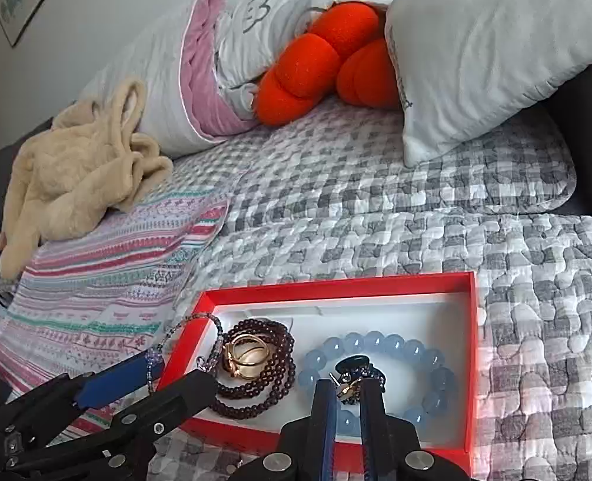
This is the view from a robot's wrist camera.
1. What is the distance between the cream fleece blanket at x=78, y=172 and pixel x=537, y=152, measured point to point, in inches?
about 43.1 in
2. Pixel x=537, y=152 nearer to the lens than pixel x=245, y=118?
yes
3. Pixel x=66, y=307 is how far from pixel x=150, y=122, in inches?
about 19.6 in
